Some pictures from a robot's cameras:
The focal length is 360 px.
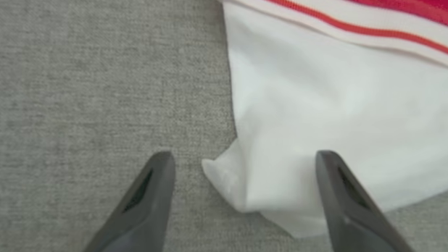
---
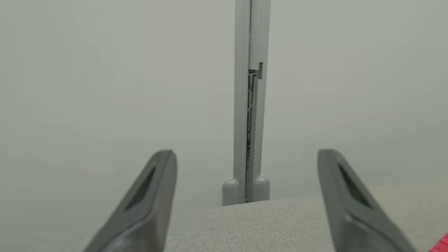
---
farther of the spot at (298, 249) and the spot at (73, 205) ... spot at (73, 205)
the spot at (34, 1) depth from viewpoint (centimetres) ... 60.6
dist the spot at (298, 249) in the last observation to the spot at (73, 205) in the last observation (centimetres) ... 53.1
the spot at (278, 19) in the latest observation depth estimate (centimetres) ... 70.4
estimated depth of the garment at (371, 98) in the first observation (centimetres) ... 12.7
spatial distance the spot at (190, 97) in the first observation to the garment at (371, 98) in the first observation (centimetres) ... 6.5
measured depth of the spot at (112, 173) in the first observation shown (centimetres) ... 11.4
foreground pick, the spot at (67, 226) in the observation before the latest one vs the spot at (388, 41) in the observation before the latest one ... spot at (67, 226) in the observation before the latest one
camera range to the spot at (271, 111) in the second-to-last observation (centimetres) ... 12.5
